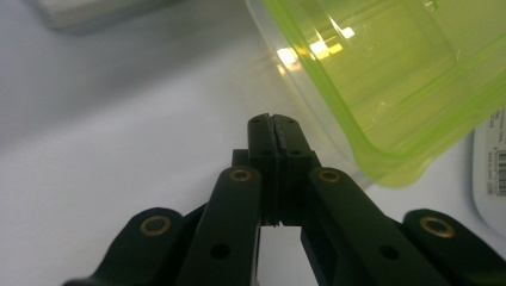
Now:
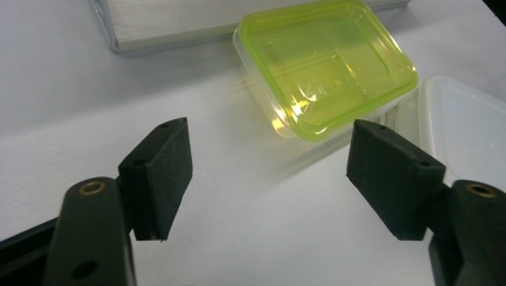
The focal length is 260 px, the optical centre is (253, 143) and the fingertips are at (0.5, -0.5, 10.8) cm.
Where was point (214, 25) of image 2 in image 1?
out of view
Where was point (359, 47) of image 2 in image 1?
out of view
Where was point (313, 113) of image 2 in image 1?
[385, 124]
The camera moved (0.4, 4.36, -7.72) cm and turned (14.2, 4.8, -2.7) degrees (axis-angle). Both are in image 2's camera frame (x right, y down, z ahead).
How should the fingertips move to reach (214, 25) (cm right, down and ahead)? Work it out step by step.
In image 1: out of view, so can't triangulate
Depth ≈ 23.1 cm
Right of the camera = (x - centre x) · depth / focal length = (214 - 253) · 23.1 / 260 = -3.5 cm
Down from the camera = (y - centre y) · depth / focal length = (25 - 143) · 23.1 / 260 = -10.5 cm
Offset = (right, down, depth) - fingertips = (-3.5, -10.5, 23.1) - (0.5, -0.5, 10.8) = (-4.0, -10.0, 12.3) cm
Between the fingers? no
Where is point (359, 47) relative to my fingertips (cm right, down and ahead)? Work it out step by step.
In image 1: out of view, so can't triangulate
Depth ≈ 24.2 cm
Right of the camera = (x - centre x) · depth / focal length = (359 - 253) · 24.2 / 260 = 9.9 cm
Down from the camera = (y - centre y) · depth / focal length = (47 - 143) · 24.2 / 260 = -8.9 cm
Offset = (right, down, depth) - fingertips = (9.9, -8.9, 24.2) - (0.5, -0.5, 10.8) = (9.4, -8.4, 13.4) cm
Between the fingers? no
